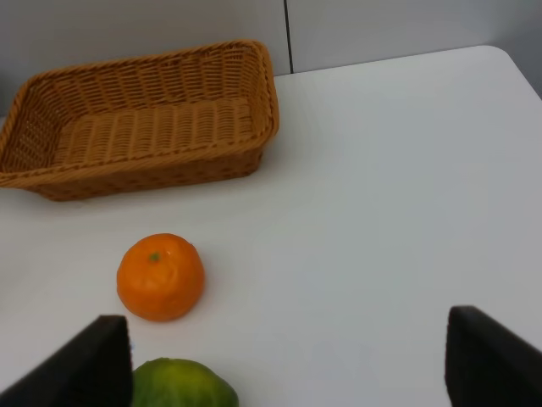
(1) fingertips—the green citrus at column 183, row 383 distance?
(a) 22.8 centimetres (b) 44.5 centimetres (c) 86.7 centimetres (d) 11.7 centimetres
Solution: a
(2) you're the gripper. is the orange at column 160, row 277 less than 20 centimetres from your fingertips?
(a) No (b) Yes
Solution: a
